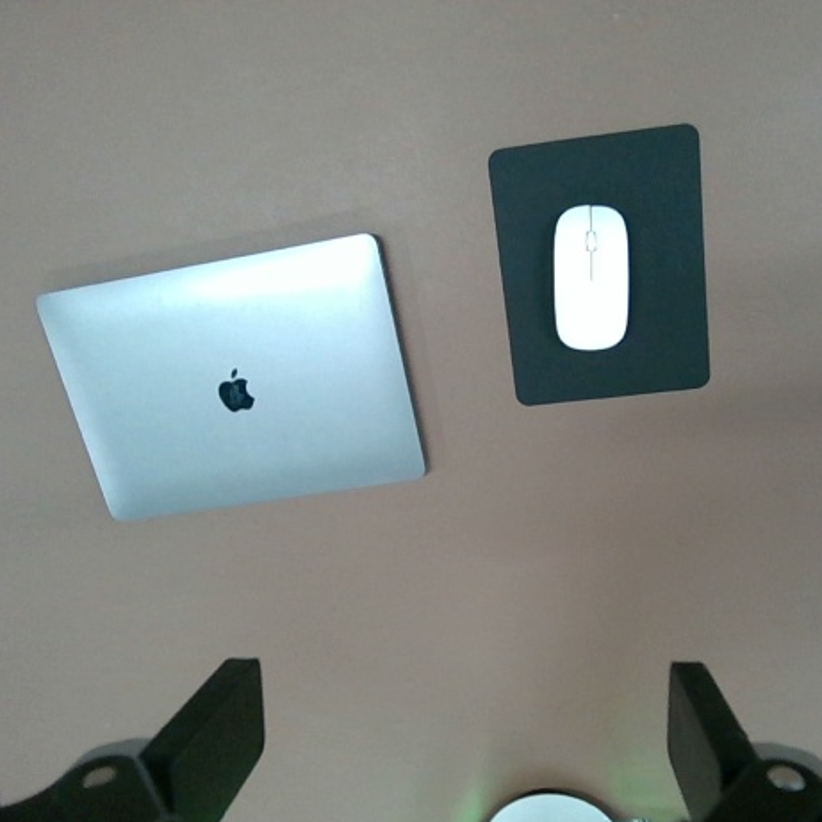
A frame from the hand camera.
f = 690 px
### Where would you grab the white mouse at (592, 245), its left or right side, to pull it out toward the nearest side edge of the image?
right

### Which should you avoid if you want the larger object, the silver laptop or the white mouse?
the white mouse

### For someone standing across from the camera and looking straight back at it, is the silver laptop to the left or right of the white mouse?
right

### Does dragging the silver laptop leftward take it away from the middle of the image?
yes

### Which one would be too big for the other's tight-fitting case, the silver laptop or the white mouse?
the silver laptop

